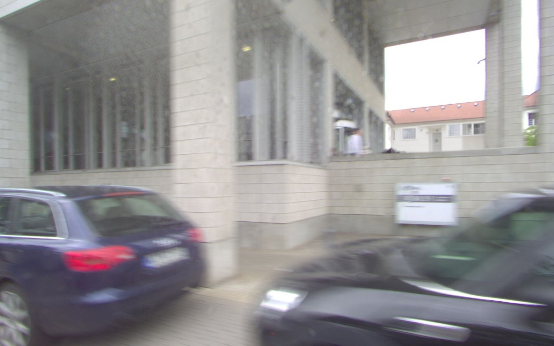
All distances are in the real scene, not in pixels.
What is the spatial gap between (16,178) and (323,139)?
296 inches

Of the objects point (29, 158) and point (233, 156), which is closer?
point (233, 156)

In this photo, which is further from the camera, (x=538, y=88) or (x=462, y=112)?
(x=462, y=112)

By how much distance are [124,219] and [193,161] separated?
1287mm

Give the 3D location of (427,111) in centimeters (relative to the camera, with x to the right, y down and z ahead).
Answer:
(3014, -1173, 7053)

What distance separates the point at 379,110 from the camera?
17.9m

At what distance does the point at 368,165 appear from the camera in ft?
30.4

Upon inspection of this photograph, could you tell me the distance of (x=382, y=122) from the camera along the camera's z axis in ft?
63.9

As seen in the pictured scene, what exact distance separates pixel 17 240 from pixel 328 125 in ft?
26.2

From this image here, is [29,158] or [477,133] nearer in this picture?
[29,158]

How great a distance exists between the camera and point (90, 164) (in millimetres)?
10291

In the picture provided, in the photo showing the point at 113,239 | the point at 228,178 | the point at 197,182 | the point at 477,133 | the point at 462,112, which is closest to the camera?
the point at 113,239

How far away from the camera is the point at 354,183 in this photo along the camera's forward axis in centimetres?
939

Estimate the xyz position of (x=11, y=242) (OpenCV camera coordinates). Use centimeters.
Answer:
(-240, 60, 299)

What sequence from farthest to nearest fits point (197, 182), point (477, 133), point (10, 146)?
point (477, 133) → point (10, 146) → point (197, 182)

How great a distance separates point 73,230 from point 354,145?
7.88 m

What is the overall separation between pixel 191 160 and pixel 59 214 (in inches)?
81.1

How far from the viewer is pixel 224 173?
5010 millimetres

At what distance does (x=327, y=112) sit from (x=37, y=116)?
1129 centimetres

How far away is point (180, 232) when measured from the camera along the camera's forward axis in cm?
342

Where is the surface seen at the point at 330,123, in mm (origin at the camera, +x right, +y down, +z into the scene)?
(1528, -1377, 9972)

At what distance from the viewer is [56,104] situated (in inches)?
439

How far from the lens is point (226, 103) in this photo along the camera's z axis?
5095 mm
